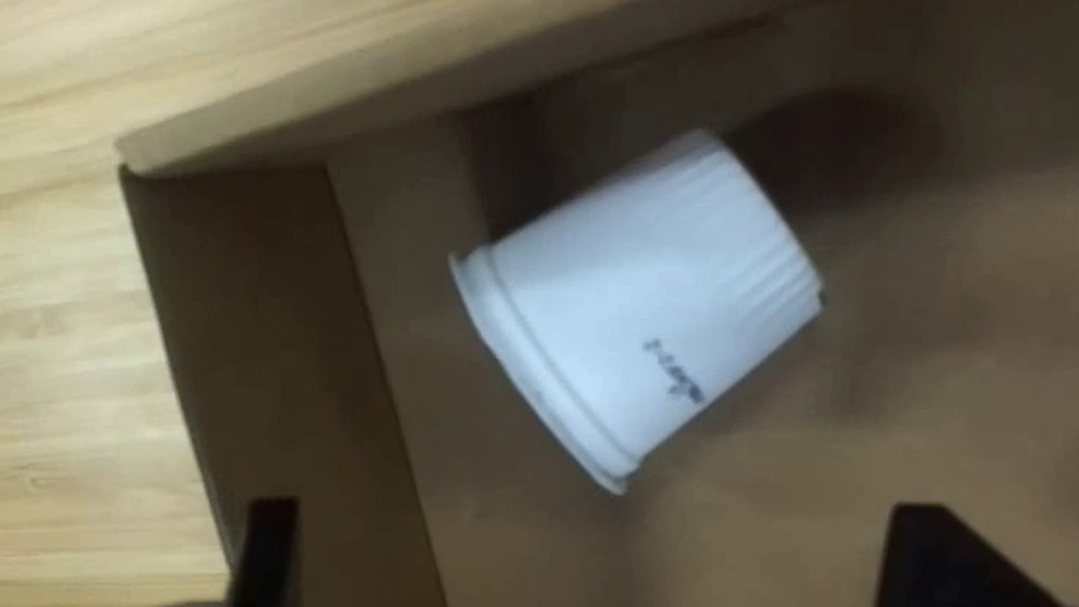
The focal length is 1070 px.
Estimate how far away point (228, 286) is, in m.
0.178
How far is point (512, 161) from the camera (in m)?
0.206
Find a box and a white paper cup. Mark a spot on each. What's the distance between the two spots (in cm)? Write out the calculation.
Box: pixel (1017, 101), depth ≈ 17.3 cm
White paper cup: pixel (640, 295), depth ≈ 16.1 cm
Difference across the image ≈ 7.1 cm
Depth difference = 17.3 - 16.1 = 1.2 cm
Total distance = √(difference across the image² + depth difference²) = √(7.1² + 1.2²) = 7.2 cm
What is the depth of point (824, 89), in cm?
18.3
